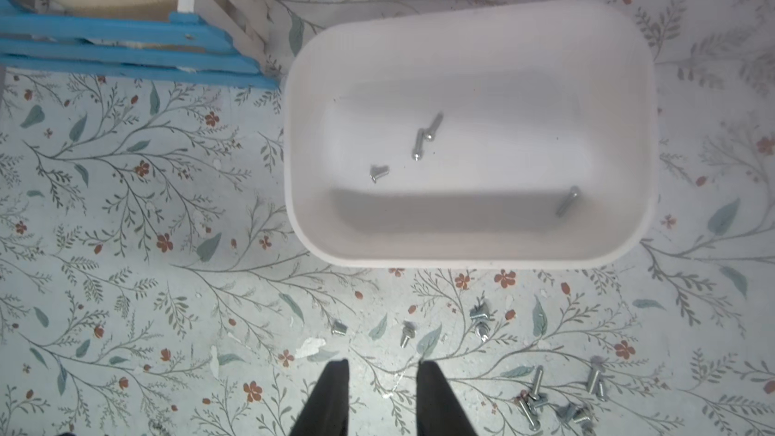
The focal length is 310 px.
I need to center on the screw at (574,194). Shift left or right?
right
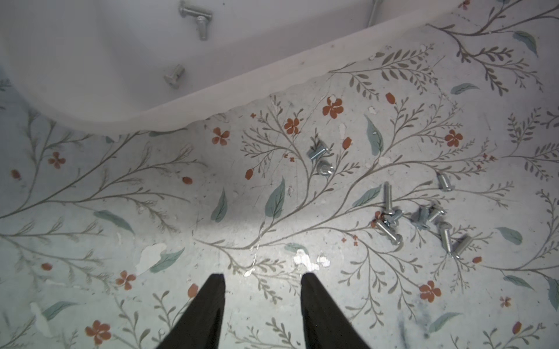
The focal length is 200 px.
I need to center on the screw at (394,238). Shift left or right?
right
